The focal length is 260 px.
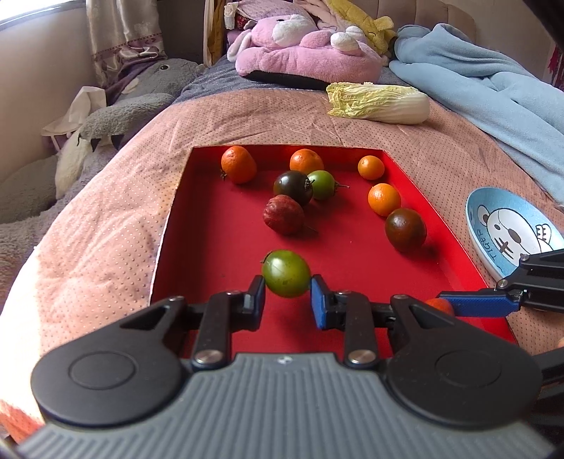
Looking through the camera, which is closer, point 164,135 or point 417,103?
point 164,135

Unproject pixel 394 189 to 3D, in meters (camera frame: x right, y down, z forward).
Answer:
(0.111, -0.029, 0.252)

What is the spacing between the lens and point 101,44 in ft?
2.880

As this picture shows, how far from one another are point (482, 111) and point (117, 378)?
0.719m

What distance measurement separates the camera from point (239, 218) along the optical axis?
24.1 cm

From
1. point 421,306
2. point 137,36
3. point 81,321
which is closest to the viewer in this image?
point 421,306

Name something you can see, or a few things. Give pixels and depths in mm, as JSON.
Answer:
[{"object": "brown tomato", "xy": [404, 230], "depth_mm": 205}, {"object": "dark red fruit", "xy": [283, 219], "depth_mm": 216}, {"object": "cabbage", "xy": [377, 103], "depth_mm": 427}, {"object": "blue plate", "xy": [507, 230], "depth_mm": 261}, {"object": "dark tomato", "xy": [292, 186], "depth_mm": 236}, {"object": "pink bedspread", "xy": [105, 211], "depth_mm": 237}]

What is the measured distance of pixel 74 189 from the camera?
0.557 meters

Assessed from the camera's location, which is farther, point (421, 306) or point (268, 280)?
point (268, 280)

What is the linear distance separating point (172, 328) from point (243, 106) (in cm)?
42.8

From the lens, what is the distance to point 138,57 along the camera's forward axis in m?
0.980

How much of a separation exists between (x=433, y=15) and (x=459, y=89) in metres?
1.594

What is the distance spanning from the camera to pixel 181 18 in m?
1.151

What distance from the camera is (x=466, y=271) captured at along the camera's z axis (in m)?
0.180

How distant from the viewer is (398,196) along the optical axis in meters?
0.250

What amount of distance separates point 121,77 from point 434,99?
1338mm

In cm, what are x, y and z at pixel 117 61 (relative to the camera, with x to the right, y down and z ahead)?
(-89.2, -82.6, 99.1)

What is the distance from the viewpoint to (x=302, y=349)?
153mm
